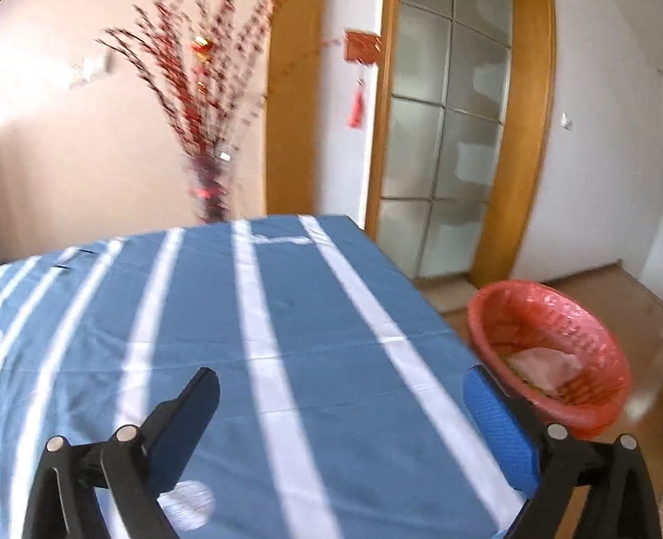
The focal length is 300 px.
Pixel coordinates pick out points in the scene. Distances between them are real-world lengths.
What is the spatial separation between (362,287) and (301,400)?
0.19 metres

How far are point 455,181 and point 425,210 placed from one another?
0.24 meters

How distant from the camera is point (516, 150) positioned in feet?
4.34

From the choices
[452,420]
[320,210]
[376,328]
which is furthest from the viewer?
[320,210]

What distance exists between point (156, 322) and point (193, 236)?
0.813 ft

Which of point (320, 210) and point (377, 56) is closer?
point (377, 56)

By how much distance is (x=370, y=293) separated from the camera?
0.37 metres

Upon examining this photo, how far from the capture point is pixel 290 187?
93.5 centimetres

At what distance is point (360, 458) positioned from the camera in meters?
0.18

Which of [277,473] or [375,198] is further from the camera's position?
[375,198]

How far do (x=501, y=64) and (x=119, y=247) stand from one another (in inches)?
74.46

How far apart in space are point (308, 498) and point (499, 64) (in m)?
1.92

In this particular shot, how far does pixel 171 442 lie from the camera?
0.07 m

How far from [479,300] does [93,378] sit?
1.594ft

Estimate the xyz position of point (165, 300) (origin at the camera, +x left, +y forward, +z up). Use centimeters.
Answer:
(21.0, 33.3, -3.7)

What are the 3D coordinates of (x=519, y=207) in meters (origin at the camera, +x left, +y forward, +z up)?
(-1.024, 1.377, 0.358)

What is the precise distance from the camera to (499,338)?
1.531 ft

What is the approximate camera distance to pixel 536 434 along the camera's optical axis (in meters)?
0.06

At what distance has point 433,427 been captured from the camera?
0.676 ft

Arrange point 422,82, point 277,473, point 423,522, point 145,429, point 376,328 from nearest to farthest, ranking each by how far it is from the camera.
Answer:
1. point 145,429
2. point 423,522
3. point 277,473
4. point 376,328
5. point 422,82

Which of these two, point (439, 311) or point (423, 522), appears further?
point (439, 311)

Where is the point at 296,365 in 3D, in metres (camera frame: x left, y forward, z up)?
(0.033, 0.263, -0.088)

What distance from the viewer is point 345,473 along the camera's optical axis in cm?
17.2
